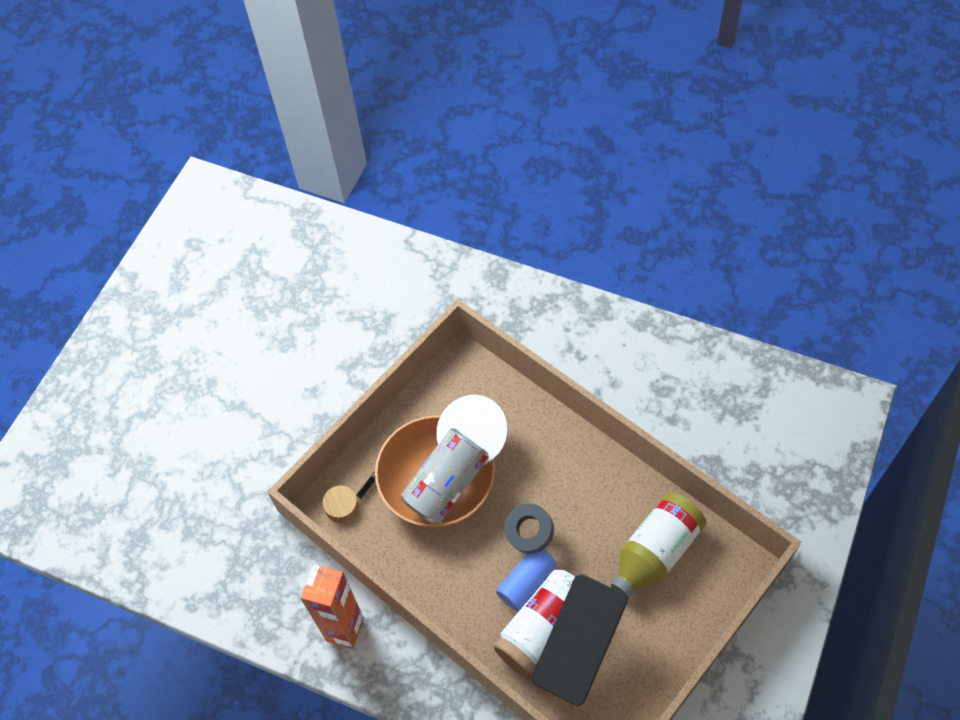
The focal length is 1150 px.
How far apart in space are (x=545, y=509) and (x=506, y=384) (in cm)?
20.7

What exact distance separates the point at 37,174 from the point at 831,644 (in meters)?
2.243

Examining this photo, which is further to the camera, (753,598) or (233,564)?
(233,564)

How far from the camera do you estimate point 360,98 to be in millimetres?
3052

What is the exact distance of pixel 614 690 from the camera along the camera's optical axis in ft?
4.934

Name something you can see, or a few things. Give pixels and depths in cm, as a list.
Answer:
- jar (533, 625): 147.8 cm
- can (444, 476): 154.5 cm

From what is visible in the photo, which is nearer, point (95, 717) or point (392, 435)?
point (392, 435)

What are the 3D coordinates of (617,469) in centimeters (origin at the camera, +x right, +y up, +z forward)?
(19.7, -15.7, 165.3)

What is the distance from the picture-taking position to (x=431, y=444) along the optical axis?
1.669m

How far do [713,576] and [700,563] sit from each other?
0.080ft

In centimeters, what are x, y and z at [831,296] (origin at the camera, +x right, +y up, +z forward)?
(82.3, 14.9, 269.9)

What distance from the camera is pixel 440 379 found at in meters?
1.736

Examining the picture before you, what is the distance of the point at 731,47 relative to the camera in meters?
3.072

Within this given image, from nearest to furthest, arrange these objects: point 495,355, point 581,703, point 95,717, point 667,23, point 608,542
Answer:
point 581,703
point 608,542
point 495,355
point 95,717
point 667,23

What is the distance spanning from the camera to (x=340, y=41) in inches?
100.58

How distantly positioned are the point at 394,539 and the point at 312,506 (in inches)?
5.12

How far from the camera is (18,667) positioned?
235.8 centimetres

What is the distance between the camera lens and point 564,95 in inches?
119.20
